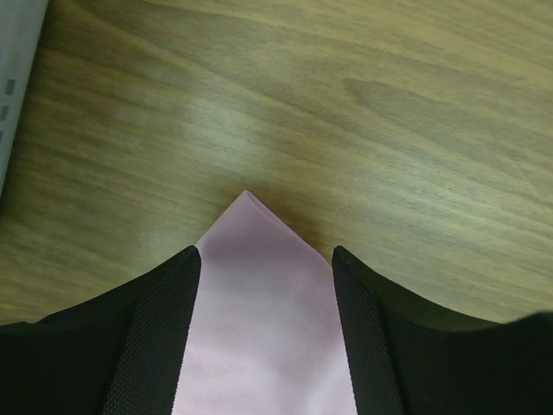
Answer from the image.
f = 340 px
the pink fabric seen at (x=265, y=352) separation from fingertips (centimetres)	6.2
